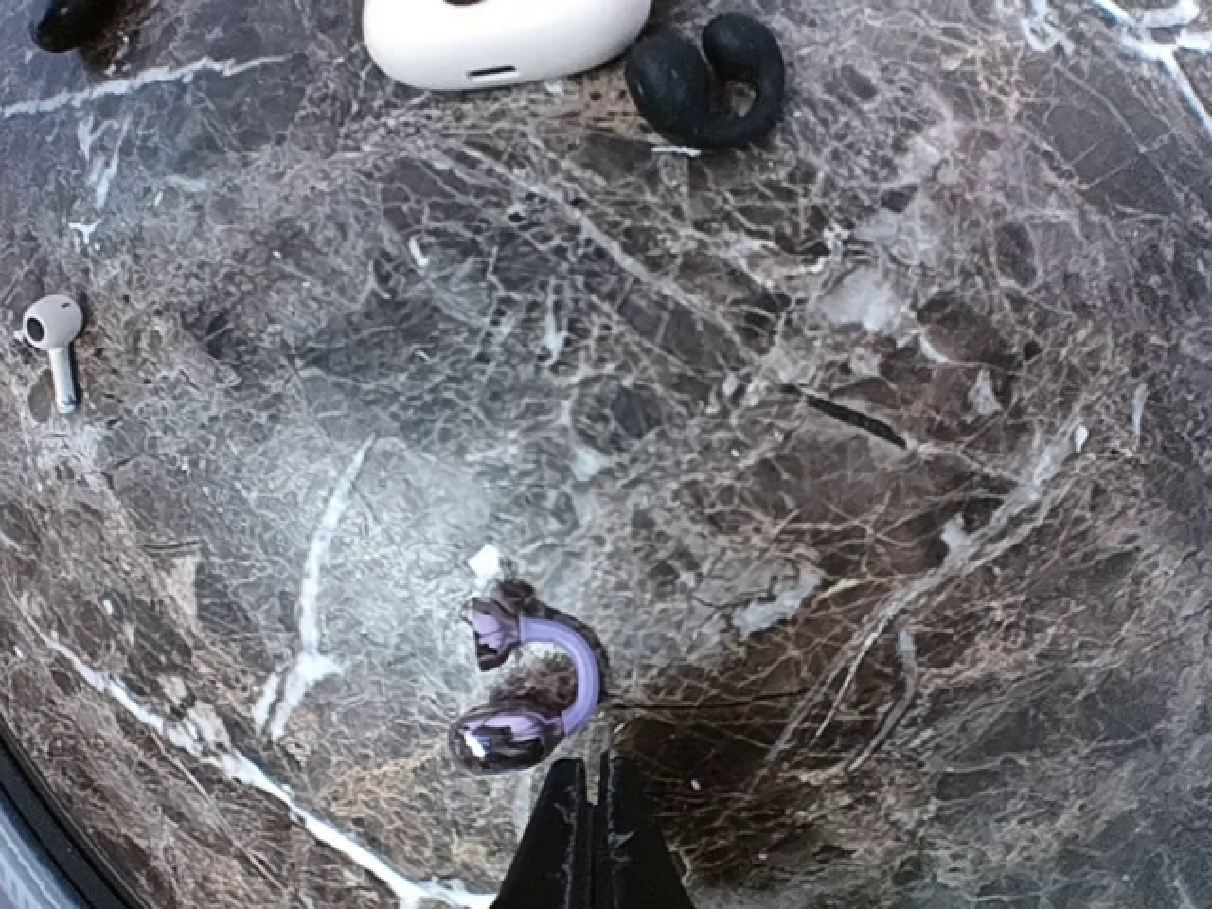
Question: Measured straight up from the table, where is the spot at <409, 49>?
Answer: 0.019 metres.

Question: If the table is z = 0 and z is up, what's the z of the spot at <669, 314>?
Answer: 0.000 metres.

